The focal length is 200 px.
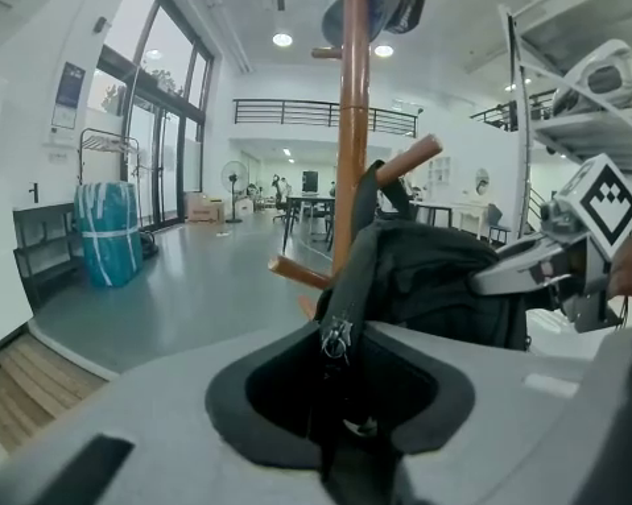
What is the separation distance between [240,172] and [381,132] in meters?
3.942

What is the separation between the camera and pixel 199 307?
1.389 meters

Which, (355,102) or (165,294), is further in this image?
(165,294)

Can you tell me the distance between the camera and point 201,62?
10.784ft

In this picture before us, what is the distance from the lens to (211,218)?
13.519 ft

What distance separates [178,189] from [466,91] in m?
8.043

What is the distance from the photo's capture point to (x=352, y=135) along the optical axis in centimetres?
18.5

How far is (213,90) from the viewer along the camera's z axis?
3925 mm

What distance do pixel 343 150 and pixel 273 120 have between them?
20.354ft

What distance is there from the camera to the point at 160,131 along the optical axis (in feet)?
9.283

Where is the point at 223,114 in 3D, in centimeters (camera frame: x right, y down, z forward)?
(-259.7, -366.0, 445.2)

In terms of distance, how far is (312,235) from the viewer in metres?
3.488

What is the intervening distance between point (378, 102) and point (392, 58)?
4.262 ft

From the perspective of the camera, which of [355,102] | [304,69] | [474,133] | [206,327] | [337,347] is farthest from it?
[304,69]

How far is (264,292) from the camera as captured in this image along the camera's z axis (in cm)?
168.1

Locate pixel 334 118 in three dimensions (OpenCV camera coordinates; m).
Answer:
(0.483, -3.930, 5.045)

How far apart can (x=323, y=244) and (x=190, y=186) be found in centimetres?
357.3

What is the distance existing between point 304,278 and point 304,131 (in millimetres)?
6101

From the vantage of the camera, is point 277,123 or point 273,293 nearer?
point 273,293

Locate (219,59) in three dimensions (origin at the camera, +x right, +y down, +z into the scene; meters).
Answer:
(-2.698, -4.924, 3.620)

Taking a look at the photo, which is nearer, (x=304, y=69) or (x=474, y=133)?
(x=474, y=133)

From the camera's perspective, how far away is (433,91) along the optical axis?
162.77 inches

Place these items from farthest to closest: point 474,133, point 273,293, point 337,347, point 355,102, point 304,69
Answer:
point 304,69 > point 474,133 > point 273,293 > point 355,102 > point 337,347
